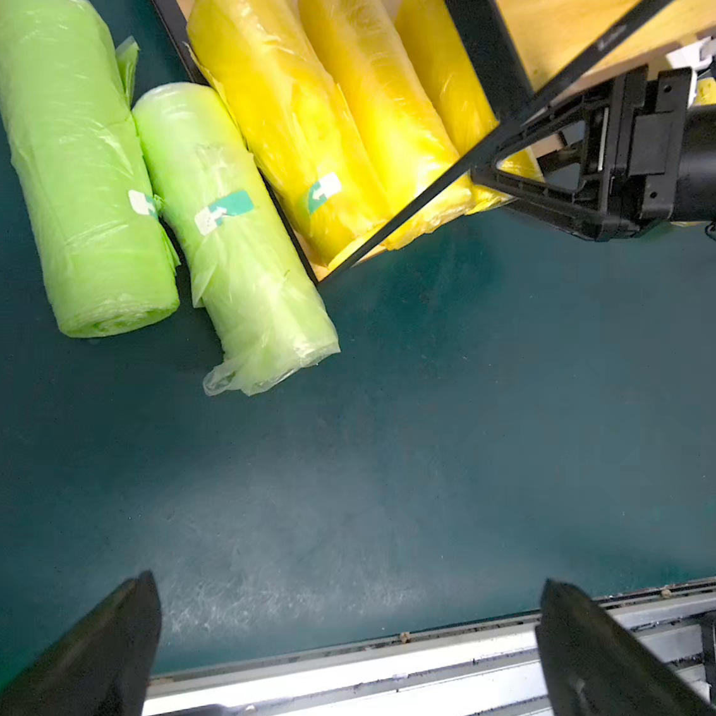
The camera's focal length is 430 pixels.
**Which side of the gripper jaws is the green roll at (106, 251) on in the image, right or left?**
left

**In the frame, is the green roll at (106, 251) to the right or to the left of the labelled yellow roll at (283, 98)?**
left

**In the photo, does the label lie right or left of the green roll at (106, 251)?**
right

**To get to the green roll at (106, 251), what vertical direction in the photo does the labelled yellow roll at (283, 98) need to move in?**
down

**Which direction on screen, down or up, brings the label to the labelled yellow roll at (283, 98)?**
up

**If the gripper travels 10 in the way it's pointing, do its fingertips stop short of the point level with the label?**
no

